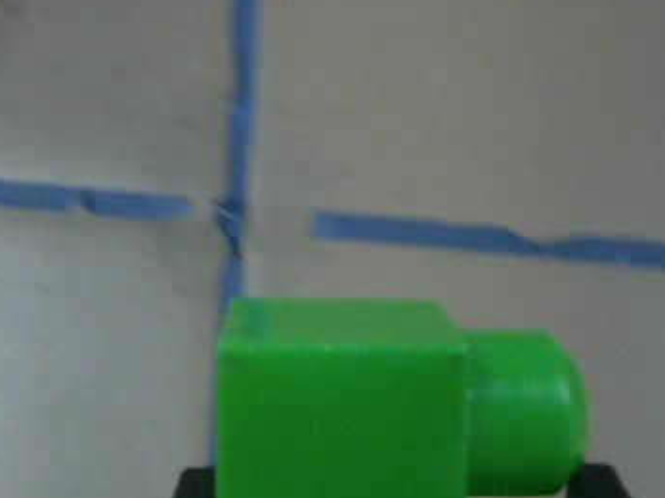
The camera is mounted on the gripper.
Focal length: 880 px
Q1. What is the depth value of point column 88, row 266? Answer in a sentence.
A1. Point column 88, row 266 has a depth from the camera of 33.9 cm.

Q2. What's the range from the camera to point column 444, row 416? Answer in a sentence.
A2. From where the picture was taken, point column 444, row 416 is about 13.4 cm away.

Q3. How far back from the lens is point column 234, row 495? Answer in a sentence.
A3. Point column 234, row 495 is at a depth of 13.5 cm.

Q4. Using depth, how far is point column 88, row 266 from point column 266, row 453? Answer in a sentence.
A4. The estimated distance from point column 266, row 453 to point column 88, row 266 is 22.3 cm.

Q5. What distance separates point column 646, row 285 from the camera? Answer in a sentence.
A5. The distance between the lens and point column 646, row 285 is 32.1 cm.

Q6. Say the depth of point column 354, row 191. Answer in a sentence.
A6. Relative to the camera, point column 354, row 191 sits at a depth of 32.6 cm.

